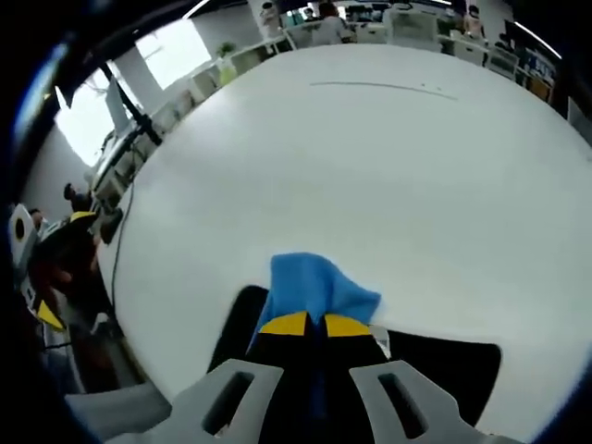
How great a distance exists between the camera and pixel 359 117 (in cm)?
23.8

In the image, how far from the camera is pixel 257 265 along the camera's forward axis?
0.165 meters

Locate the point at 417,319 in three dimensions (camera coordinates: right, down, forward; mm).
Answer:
(80, 67, 111)

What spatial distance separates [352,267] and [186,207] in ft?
0.751

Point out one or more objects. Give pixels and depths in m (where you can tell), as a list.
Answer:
- mirror (435,365)
- blue cloth (314,289): 0.113 m

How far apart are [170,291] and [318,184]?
0.670 feet

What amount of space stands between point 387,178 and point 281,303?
0.149 meters

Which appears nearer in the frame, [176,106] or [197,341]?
[197,341]

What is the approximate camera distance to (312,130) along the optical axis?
0.801ft

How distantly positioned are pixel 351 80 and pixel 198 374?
532 mm

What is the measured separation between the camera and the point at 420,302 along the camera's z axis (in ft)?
0.382

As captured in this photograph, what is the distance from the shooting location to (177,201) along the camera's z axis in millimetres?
253

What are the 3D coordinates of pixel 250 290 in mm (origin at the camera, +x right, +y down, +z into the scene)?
(-45, 53, 150)

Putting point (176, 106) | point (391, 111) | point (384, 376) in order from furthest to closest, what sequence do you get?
point (176, 106)
point (391, 111)
point (384, 376)

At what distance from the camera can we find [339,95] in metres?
0.288

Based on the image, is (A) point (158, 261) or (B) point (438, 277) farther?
(A) point (158, 261)

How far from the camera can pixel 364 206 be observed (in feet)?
0.548

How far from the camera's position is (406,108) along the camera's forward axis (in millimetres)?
230
